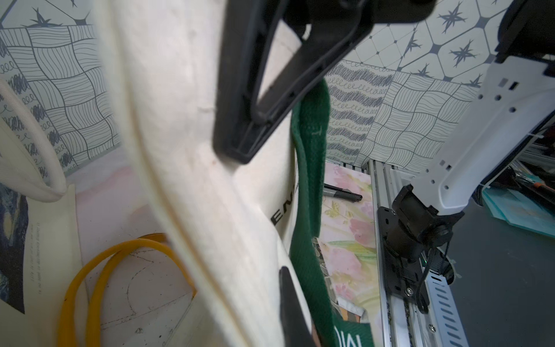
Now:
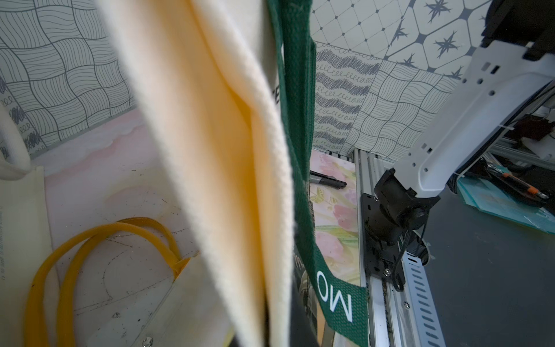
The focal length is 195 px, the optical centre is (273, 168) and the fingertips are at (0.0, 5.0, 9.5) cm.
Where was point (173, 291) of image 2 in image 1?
[191, 310]
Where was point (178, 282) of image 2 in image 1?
[196, 301]
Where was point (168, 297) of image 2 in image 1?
[187, 314]
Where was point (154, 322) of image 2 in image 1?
[174, 340]
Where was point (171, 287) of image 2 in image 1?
[190, 304]
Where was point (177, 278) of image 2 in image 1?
[195, 295]
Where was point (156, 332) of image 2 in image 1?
out of view
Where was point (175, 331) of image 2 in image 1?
out of view
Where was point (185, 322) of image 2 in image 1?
[204, 340]
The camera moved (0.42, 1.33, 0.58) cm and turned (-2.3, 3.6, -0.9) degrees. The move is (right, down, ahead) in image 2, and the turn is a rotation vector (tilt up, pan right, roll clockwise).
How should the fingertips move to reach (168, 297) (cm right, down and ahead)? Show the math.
Same point in image 1: (187, 314)
Lens distortion: small
Corrected for the turn = (187, 314) rotated by (2.3, -3.6, 0.9) degrees = (172, 305)
Shift in y = 305 − 297 = 8 px, too small to triangulate
Depth by eye ≈ 27.1 cm
Right of the camera ≈ -14.7 cm
Down from the camera ≈ 16.7 cm
From the fingertips = (right, down, depth) − fingertips = (-14.7, 16.7, 27.1) − (0.0, 5.0, 9.5) = (-14.7, 11.7, 17.6) cm
Would the fingertips close on that exact spot? no
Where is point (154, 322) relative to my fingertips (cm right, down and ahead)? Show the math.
Same point in image 1: (174, 340)
Lens distortion: small
Corrected for the turn = (174, 340) rotated by (2.3, -3.6, 0.9) degrees = (159, 330)
Shift in y = 330 − 322 = 8 px, too small to triangulate
Depth by eye ≈ 25.3 cm
Right of the camera ≈ -15.5 cm
Down from the camera ≈ 18.7 cm
From the fingertips = (right, down, depth) − fingertips = (-15.5, 18.7, 25.3) − (0.0, 5.0, 9.5) = (-15.5, 13.7, 15.8) cm
Would the fingertips close on that exact spot? no
